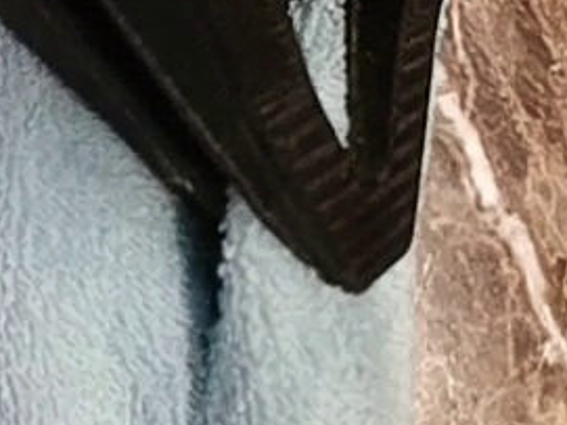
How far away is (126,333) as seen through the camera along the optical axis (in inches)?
3.70

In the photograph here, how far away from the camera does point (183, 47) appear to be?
6.8cm

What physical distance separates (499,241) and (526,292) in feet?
0.037

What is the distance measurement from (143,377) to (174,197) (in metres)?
0.025

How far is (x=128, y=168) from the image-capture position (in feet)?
0.325

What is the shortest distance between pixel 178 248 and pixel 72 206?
0.016 metres

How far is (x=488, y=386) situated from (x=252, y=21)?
0.297 ft

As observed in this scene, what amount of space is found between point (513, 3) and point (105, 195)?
10.1 cm

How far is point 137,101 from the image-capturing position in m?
0.086

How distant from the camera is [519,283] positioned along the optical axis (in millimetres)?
135

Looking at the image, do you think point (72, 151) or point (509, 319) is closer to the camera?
point (72, 151)

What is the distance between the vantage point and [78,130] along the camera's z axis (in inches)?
3.92

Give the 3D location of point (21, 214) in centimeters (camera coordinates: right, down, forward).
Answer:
(-3.7, 0.0, 9.6)

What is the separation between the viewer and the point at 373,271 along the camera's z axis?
95mm

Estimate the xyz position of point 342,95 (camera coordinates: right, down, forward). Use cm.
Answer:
(0.8, -1.5, 9.3)

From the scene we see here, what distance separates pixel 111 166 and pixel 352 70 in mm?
36

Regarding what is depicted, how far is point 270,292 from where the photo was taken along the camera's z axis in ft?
0.293

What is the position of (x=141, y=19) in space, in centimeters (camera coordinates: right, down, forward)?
(-1.4, -1.9, 6.7)

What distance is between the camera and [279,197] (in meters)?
0.083

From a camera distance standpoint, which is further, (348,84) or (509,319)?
(509,319)

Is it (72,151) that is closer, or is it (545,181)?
(72,151)
